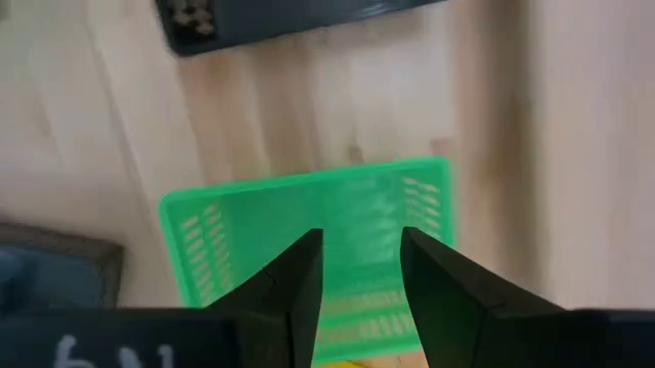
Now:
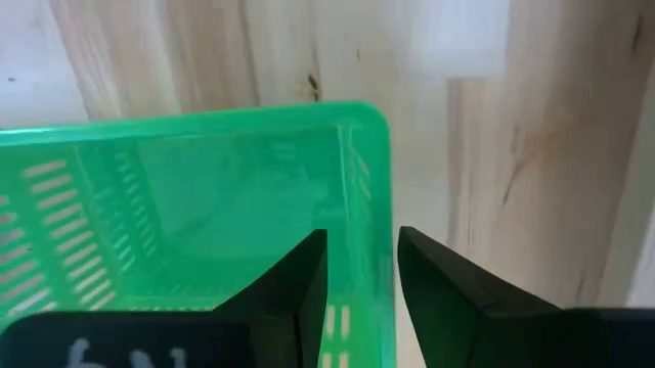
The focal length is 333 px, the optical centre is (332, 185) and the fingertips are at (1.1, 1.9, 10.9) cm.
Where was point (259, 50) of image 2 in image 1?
[321, 133]
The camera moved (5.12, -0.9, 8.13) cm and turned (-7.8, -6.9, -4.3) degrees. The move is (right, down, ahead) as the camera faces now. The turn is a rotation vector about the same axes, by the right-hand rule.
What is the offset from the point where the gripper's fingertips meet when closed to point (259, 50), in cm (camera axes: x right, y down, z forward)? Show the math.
In image 1: (321, 133)
Lens distortion: small
With the camera's turn undone = (321, 133) rotated by (7.8, 6.9, 4.3) degrees = (367, 86)
Shift in x = 367 - 259 = 108 px
Pixels from centre = 367 - 332 = 35 px
Depth = (focal length × move right - pixels from centre × move ahead) / shift = (333 × 5.12 - 35 × 8.13) / 108 = (1704.96 - 284.55) / 108 = 1420.41 / 108 = 13.2 cm
Right of the camera = (x - centre x) × depth / focal length = (259 - 332) × 13.2 / 333 = -2.9 cm
Down from the camera = (y - centre y) × depth / focal length = (50 - 185) × 13.2 / 333 = -5.4 cm
From the fingertips = (right, down, depth) - fingertips = (-2.9, -5.4, 13.2) - (1.1, 1.9, 10.9) = (-4.0, -7.3, 2.3) cm
If I closed now, would that point be between the fingertips? no
